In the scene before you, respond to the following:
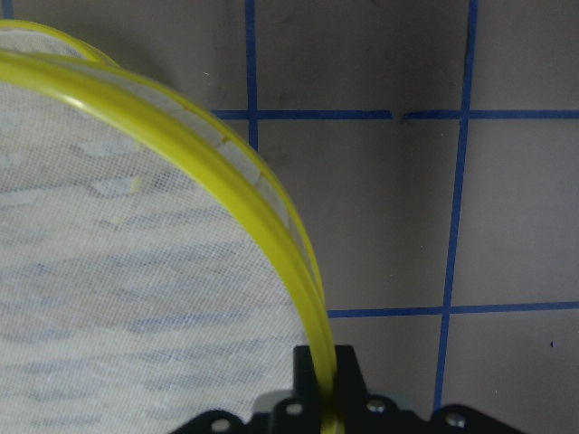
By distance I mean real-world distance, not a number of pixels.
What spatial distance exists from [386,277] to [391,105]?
20.2 cm

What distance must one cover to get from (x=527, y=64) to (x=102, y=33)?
0.454m

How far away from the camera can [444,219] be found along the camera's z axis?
49.5 cm

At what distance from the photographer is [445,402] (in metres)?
0.556

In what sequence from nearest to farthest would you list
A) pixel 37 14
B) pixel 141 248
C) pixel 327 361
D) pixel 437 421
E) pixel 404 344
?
pixel 437 421 → pixel 327 361 → pixel 141 248 → pixel 37 14 → pixel 404 344

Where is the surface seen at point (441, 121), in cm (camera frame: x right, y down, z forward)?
(16.4, -10.4, 46.7)

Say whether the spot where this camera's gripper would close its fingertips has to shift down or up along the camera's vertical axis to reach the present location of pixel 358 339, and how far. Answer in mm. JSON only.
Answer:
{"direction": "down", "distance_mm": 97}

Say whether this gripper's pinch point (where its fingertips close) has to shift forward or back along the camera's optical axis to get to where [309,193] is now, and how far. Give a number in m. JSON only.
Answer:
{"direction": "forward", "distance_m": 0.317}

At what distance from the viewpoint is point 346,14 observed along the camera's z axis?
0.435 m

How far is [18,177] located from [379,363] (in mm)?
484

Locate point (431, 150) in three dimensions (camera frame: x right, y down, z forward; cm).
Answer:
(15.4, -7.2, 47.4)

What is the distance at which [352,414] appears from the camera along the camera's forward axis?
4.38 inches

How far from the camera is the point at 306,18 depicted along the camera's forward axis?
0.433 meters

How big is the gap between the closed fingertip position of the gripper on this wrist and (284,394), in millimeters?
17

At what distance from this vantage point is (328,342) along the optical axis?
0.128 meters

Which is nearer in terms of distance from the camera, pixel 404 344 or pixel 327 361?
pixel 327 361

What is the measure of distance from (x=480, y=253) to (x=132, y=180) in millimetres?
464

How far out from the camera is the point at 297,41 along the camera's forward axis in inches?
17.24

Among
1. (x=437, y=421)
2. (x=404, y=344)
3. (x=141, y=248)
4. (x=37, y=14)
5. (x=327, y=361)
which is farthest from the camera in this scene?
(x=404, y=344)

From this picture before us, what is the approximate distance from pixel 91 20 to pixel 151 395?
15.61 inches

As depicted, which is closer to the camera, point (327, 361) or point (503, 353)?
point (327, 361)

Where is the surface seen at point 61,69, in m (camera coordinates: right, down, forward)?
(-0.058, -0.036, 0.104)

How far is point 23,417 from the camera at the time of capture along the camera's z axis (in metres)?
0.175

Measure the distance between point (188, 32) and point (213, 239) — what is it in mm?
351

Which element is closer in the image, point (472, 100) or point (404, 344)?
point (472, 100)

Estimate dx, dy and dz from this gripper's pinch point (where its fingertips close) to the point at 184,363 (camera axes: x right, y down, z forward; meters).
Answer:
(-0.055, -0.001, 0.006)

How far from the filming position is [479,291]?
20.48 inches
